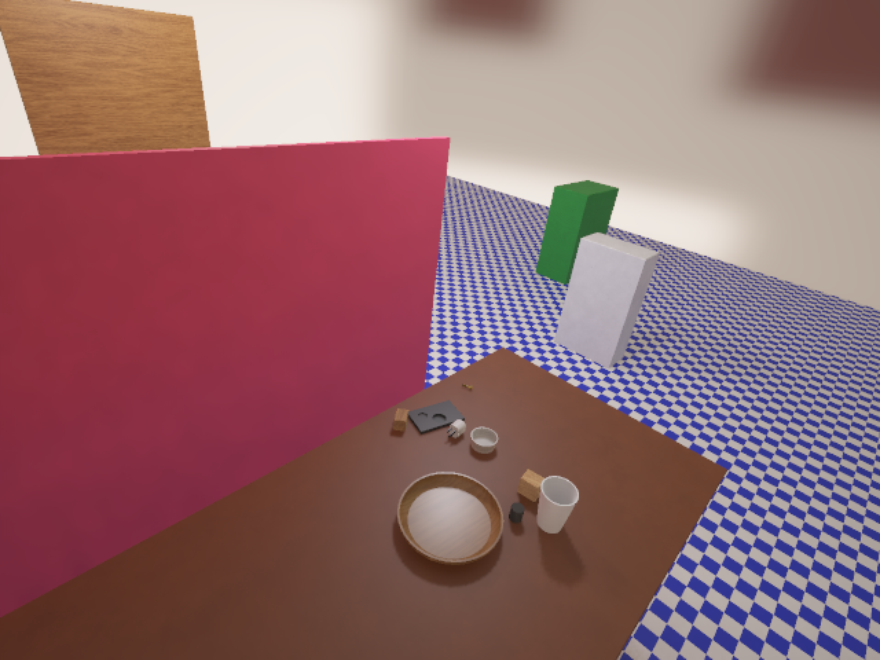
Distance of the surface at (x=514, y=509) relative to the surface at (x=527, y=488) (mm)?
70 millimeters
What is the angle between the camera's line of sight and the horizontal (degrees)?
30 deg
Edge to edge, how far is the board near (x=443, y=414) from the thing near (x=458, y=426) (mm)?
14 millimeters
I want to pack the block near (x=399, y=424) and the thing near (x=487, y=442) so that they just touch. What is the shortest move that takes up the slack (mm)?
155 millimeters
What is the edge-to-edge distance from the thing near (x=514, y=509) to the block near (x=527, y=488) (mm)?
47 millimeters
